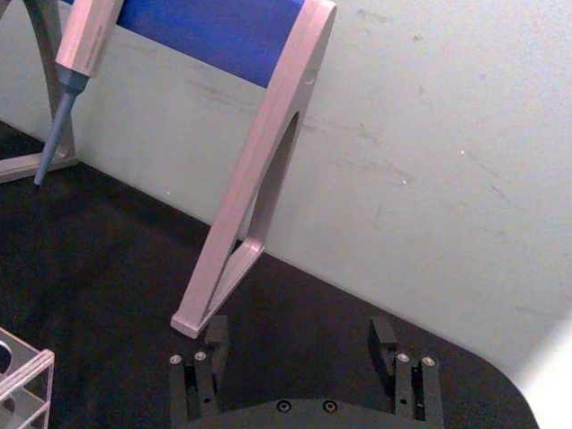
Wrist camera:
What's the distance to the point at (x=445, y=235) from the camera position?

Estimated at 0.394 m.

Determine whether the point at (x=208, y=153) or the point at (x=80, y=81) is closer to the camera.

It's the point at (x=80, y=81).

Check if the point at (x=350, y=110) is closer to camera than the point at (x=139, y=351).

Nope.

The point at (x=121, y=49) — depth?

That's 0.422 m.

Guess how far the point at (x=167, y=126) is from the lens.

I'd estimate 0.439 m.

